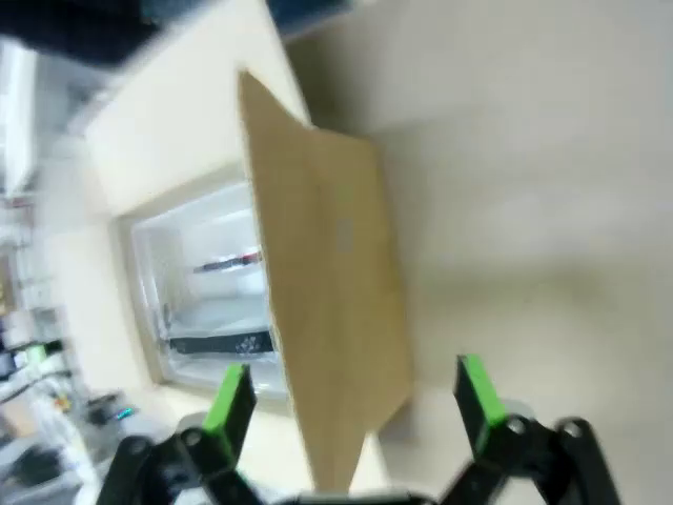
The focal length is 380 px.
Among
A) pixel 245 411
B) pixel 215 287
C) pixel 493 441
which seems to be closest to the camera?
pixel 493 441

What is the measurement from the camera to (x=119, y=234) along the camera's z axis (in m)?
0.461

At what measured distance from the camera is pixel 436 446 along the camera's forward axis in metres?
0.366

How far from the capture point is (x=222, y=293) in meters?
0.501

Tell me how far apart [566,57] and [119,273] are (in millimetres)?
561

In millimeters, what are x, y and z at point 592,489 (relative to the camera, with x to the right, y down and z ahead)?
(59, 53, 62)

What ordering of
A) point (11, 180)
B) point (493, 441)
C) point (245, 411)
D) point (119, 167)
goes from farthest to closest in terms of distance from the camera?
point (11, 180) → point (119, 167) → point (245, 411) → point (493, 441)

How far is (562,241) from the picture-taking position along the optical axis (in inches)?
10.85

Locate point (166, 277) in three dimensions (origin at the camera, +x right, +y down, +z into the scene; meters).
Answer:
(-0.248, 0.025, 0.519)

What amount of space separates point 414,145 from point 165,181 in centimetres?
25.8

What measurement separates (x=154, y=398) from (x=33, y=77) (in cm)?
128.5

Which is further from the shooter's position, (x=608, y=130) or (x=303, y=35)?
(x=303, y=35)

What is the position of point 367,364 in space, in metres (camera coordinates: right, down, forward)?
(0.024, 0.082, 0.291)

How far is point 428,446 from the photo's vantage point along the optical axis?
1.220 feet

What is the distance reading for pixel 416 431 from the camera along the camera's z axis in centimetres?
37.7

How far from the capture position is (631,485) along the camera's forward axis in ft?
0.809

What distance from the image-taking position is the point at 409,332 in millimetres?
365

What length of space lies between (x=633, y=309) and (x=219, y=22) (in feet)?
1.365

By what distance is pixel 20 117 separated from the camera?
3.662ft

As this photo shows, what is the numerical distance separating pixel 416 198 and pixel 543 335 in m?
0.167

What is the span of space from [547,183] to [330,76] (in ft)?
0.773

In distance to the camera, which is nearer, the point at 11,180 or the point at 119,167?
the point at 119,167
